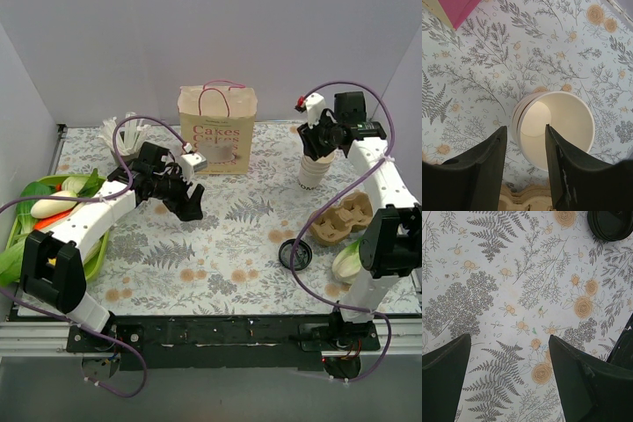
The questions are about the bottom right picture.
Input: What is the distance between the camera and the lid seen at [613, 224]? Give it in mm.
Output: 332
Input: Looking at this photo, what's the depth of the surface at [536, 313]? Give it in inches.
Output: 12.1
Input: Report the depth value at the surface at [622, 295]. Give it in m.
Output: 0.369
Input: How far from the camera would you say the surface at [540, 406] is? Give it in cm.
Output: 32.1
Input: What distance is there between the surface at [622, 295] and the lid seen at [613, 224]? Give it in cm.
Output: 13.7
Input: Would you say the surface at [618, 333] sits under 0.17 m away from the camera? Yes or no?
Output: no
